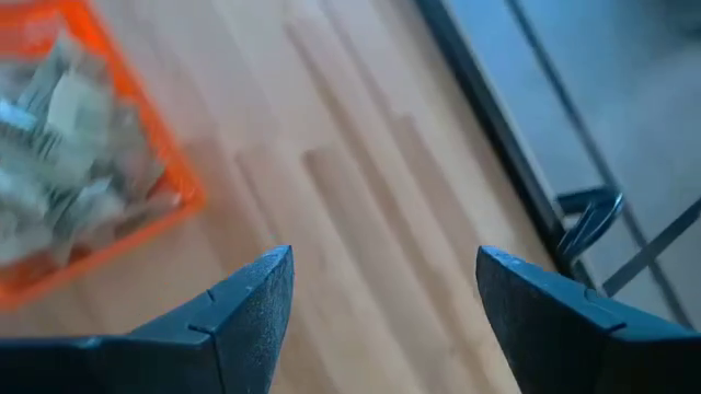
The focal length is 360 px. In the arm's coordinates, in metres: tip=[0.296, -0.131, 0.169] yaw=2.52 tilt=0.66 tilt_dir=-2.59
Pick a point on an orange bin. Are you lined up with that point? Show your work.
Orange bin: at (33, 22)
Spot straight below the gripper: (303, 276)
Gap right in the image ≈ -0.172 m
Gap up in the image ≈ 0.141 m
Image right, in the arm's axes = (cos(yaw), sin(yaw)) = (cos(2.52), sin(2.52)) = (-0.813, 0.582)
Image up, in the arm's axes = (-sin(yaw), cos(yaw)) = (-0.582, -0.813)
Move = gap right · image right + gap up · image up = -0.172 · (-0.813, 0.582) + 0.141 · (-0.582, -0.813) = (0.058, -0.215) m
New position = tip + move = (0.296, -0.131) + (0.058, -0.215) = (0.354, -0.346) m
Length of the move = √(0.058² + (-0.215)²) = 0.223 m
Lined up (within 0.02 m)? 0.223 ≥ 0.02, so no
